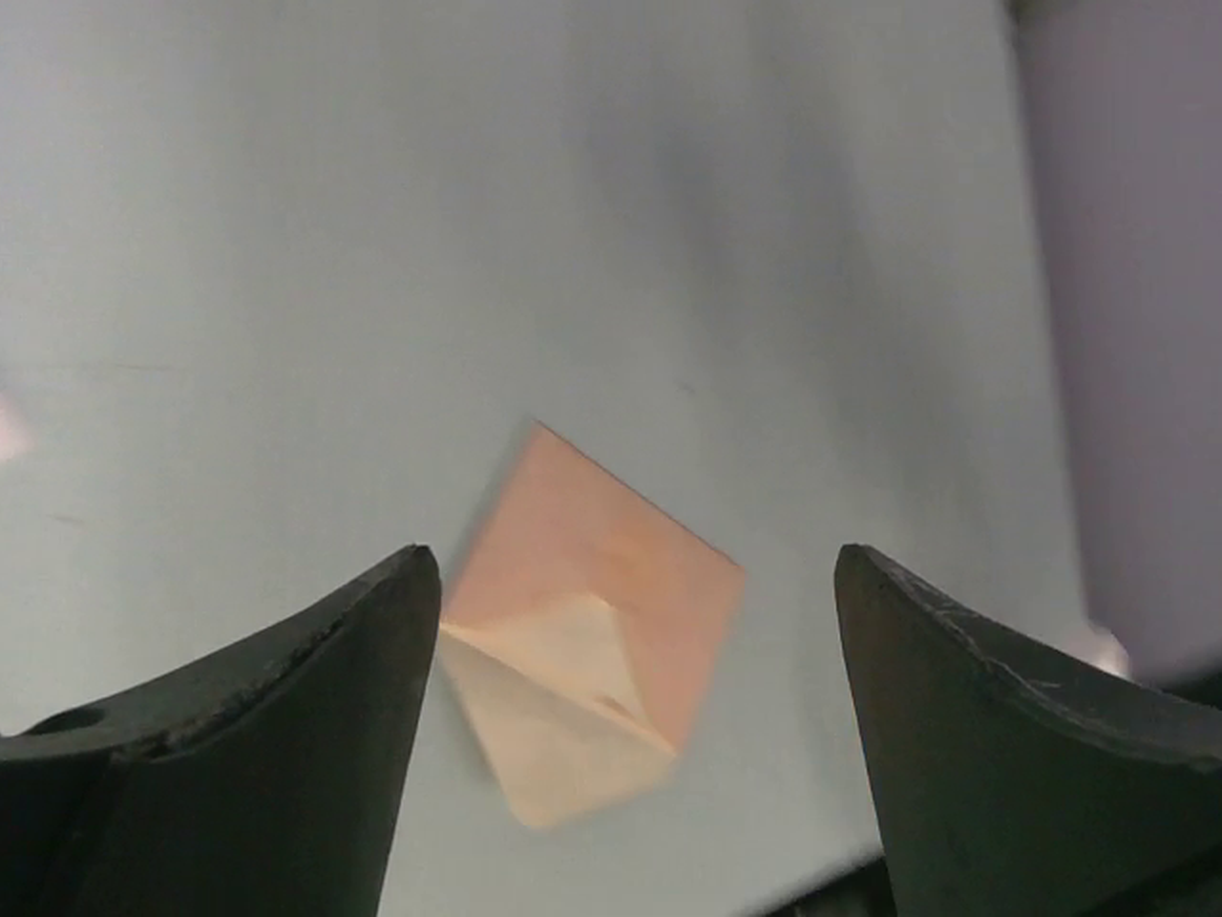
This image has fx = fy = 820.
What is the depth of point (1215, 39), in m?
0.713
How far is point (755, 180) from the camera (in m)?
0.538
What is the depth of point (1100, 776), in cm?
6.4
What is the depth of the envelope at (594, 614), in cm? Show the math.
Real size ≈ 16.5 cm
Edges: (504, 795), (650, 503)
Apparent size = √((650 - 504)² + (795 - 503)²) = 326 px
Depth = focal length × real size / apparent size = 820 × 16.5 / 326 = 41.5 cm
